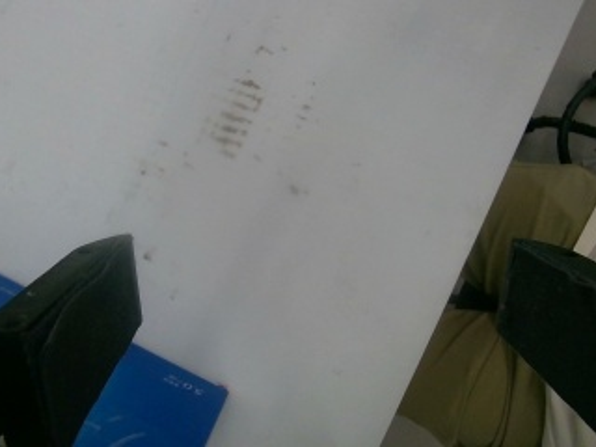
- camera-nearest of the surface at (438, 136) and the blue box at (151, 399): The blue box at (151, 399).
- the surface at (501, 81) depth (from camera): 37 centimeters.
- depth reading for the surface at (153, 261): 36 centimeters.
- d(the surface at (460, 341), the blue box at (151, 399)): 38 centimeters.
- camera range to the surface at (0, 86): 36 centimeters.
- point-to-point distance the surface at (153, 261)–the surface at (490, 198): 30 centimeters.
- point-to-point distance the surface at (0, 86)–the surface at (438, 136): 40 centimeters.
